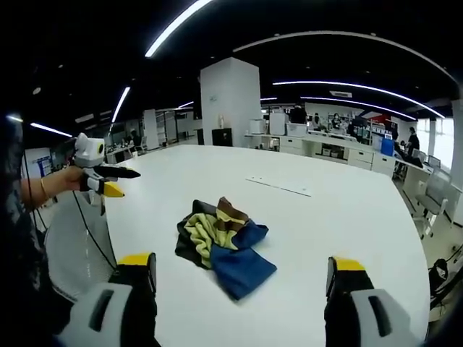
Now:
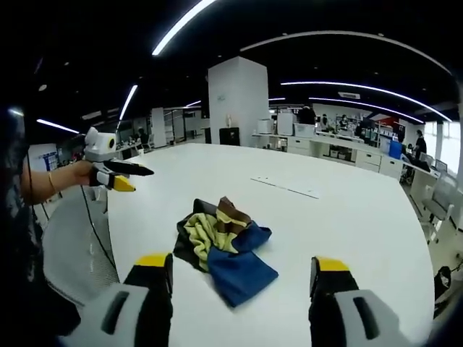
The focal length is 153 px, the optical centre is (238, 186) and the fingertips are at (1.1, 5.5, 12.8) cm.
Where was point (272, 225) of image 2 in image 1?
[268, 223]
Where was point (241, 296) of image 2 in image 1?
[243, 289]
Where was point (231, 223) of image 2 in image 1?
[230, 222]
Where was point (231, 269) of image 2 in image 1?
[232, 264]
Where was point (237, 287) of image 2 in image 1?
[240, 281]
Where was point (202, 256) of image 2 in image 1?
[204, 254]
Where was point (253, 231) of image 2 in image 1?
[251, 229]
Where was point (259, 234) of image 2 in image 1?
[256, 232]
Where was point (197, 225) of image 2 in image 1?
[198, 224]
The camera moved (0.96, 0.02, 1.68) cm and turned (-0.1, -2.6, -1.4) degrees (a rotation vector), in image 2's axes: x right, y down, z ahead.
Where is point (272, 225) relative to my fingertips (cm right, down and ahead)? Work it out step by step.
In image 1: (268, 223)
Lens distortion: small
Corrected for the turn = (268, 223) rotated by (0.1, 2.6, 1.4) degrees = (274, 224)
Parallax in x = 274 − 272 = 2 px, too small to triangulate
Estimated depth ≈ 35.8 cm
Right of the camera ≈ 8.3 cm
Down from the camera ≈ 9.7 cm
From the fingertips = (right, down, depth) − fingertips = (8.3, 9.7, 35.8) − (1.1, 5.5, 12.8) = (7.2, 4.2, 23.0) cm
Would closing now pinch that exact spot? no
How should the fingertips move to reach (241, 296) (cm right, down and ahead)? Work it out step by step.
In image 1: (243, 289)
Lens distortion: too large to triangulate
Estimated depth ≈ 18.2 cm
Right of the camera ≈ 0.4 cm
Down from the camera ≈ 16.1 cm
From the fingertips = (right, down, depth) − fingertips = (0.4, 16.1, 18.2) − (1.1, 5.5, 12.8) = (-0.7, 10.6, 5.4) cm
Would closing now pinch that exact spot? no
